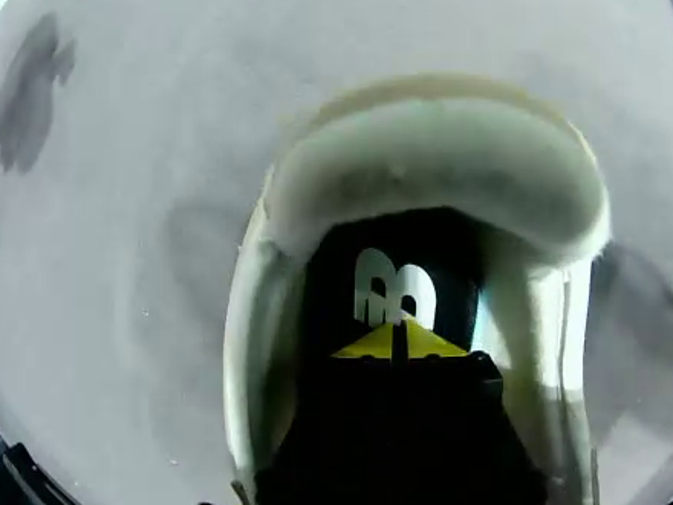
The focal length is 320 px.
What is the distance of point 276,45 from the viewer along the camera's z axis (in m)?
0.146

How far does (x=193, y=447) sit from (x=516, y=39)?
30.1 centimetres

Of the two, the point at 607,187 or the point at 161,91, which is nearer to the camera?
the point at 607,187

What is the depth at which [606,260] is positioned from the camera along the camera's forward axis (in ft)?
0.428

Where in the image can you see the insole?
(396, 289)

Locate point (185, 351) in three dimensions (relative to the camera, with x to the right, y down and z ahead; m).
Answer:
(-0.080, 0.053, 0.152)

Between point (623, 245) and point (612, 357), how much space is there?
0.220 ft

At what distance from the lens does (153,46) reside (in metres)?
0.154

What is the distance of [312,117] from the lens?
144 millimetres

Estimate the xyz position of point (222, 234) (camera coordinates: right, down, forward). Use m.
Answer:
(-0.055, -0.007, 0.149)

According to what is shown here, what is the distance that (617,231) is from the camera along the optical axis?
129mm

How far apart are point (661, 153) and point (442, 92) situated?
0.526ft

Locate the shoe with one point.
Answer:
[441, 161]

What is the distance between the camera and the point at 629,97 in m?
0.125

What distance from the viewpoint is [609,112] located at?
127 millimetres

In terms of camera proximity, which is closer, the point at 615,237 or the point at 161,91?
the point at 615,237

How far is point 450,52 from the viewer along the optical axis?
5.38 inches

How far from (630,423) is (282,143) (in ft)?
0.911
